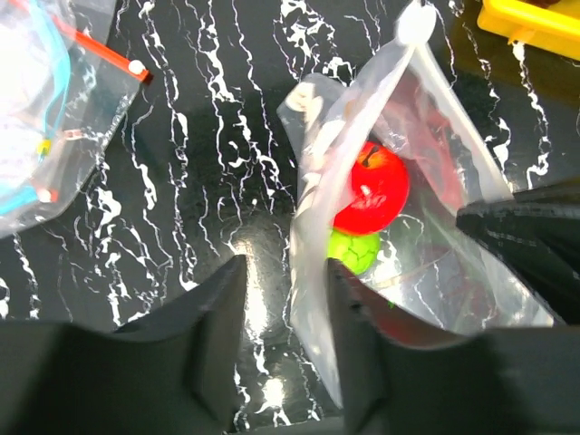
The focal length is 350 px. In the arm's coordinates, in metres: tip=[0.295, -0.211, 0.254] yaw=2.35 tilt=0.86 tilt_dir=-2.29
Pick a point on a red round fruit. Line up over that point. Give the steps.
Red round fruit: pixel (370, 188)
Going straight down, the gripper lands at: (306, 236)
Offset right in the image ≈ 0.055 m
Offset up in the image ≈ 0.046 m
Image right, in the arm's axes = (cos(yaw), sin(yaw)) = (cos(2.35), sin(2.35)) = (-0.703, 0.711)
Image up, in the arm's axes = (-sin(yaw), cos(yaw)) = (-0.711, -0.703)
Move = offset right × image right + offset up × image up = 0.055 × (-0.703, 0.711) + 0.046 × (-0.711, -0.703) = (-0.071, 0.007) m
New position = tip + move = (0.295, -0.211) + (-0.071, 0.007) = (0.224, -0.204) m
Distance to move = √((-0.071)² + 0.007²) = 0.071 m
Lined up already (within 0.02 m)? 0.071 ≥ 0.02, so no
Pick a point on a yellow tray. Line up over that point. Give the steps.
Yellow tray: pixel (530, 23)
Going straight down, the gripper lands at: (306, 236)
Offset right in the image ≈ 0.199 m
Offset up in the image ≈ 0.196 m
Image right, in the arm's axes = (cos(yaw), sin(yaw)) = (cos(2.35), sin(2.35)) = (-0.703, 0.711)
Image up, in the arm's axes = (-sin(yaw), cos(yaw)) = (-0.711, -0.703)
Move = offset right × image right + offset up × image up = 0.199 × (-0.703, 0.711) + 0.196 × (-0.711, -0.703) = (-0.279, 0.004) m
New position = tip + move = (0.295, -0.211) + (-0.279, 0.004) = (0.016, -0.207) m
Distance to move = √((-0.279)² + 0.004²) = 0.279 m
Lined up already (within 0.02 m)? 0.279 ≥ 0.02, so no
